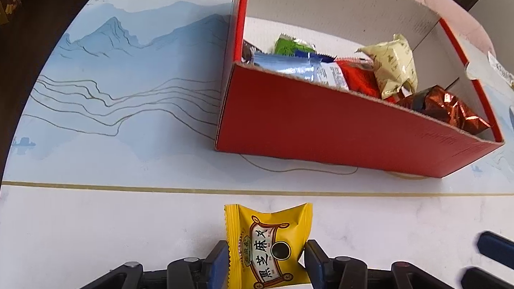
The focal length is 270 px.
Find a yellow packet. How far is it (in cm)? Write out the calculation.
Position in the image: (266, 244)
Opposite edges: (268, 213), (271, 286)
Apparent size = √((271 − 268)² + (286 − 213)²) = 73 px
Physical size ≈ 4.2 cm
Distance = focal length × physical size ÷ apparent size = 270 × 4.2 ÷ 73 = 15.5 cm
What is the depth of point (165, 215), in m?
0.201
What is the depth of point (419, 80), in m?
0.330
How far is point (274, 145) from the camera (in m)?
0.219
